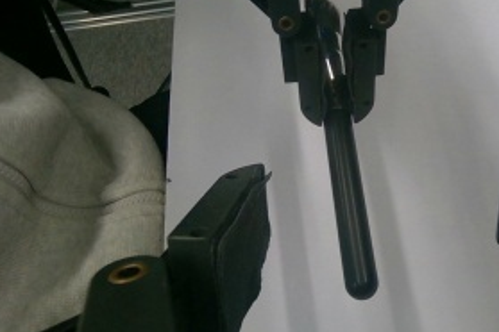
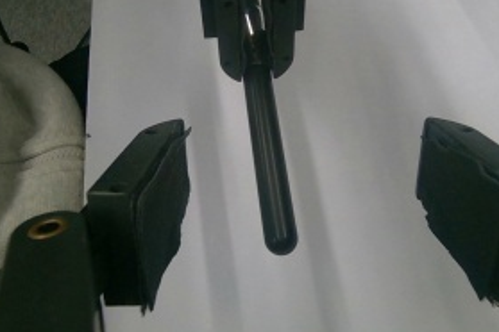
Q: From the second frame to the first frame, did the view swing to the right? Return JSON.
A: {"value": "no"}
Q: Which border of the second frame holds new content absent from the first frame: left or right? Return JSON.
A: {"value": "right"}
